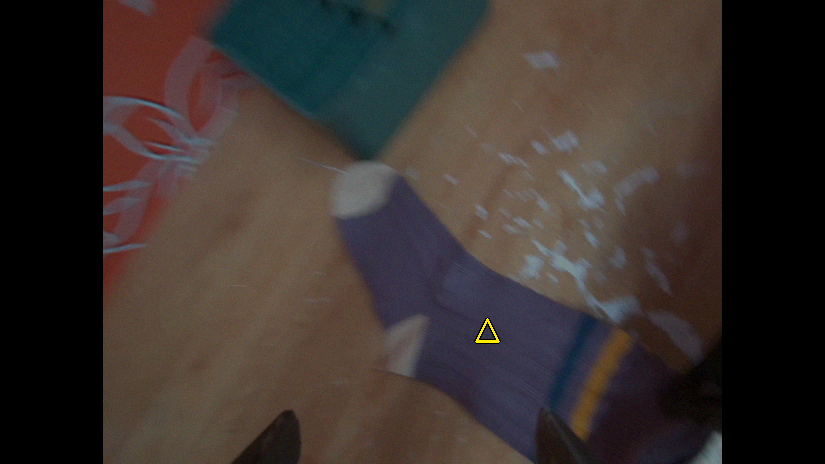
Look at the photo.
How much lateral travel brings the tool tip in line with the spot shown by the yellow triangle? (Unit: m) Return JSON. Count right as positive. {"right_m": 0.059}
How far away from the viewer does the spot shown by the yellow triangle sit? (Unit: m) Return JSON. {"estimate_m": 0.224}
